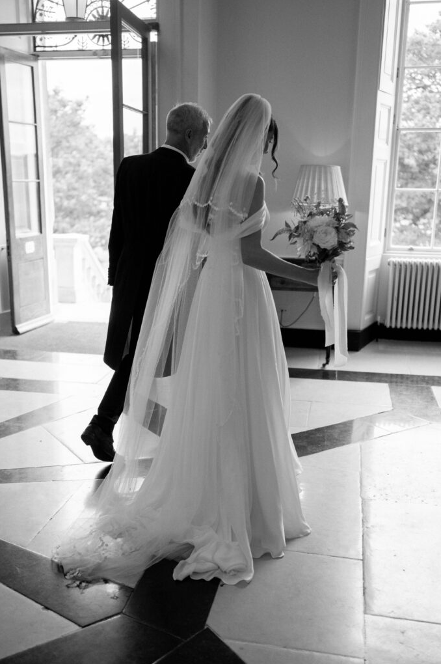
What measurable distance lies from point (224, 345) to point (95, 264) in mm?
7874

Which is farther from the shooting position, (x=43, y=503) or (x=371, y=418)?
(x=371, y=418)

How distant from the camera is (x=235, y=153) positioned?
240 centimetres

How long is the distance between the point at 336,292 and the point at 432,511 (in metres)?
1.10

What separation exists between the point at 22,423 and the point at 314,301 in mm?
3230

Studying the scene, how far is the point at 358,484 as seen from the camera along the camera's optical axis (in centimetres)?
319

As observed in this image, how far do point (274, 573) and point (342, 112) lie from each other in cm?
463

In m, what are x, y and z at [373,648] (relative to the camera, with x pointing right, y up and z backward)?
(0.48, -0.99, -1.98)

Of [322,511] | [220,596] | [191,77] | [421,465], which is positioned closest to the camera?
[220,596]

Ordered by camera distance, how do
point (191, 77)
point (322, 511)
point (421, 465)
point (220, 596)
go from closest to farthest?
point (220, 596), point (322, 511), point (421, 465), point (191, 77)

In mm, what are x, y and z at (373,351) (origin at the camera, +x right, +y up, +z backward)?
(1470, -184, -6085)

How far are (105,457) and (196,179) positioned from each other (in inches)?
61.7

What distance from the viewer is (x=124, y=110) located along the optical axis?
4.99m

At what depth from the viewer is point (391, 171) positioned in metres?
6.39

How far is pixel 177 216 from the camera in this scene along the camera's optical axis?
258 centimetres

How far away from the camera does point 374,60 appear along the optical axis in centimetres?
561

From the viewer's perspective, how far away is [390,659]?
1.93 meters

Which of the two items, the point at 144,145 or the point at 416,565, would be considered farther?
the point at 144,145

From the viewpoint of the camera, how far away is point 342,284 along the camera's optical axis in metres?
2.83

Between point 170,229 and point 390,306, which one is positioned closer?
point 170,229

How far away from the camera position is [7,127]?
6.21 meters

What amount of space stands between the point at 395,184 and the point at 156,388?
4.59 m

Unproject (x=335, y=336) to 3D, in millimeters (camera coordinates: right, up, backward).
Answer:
(519, -19, -2867)
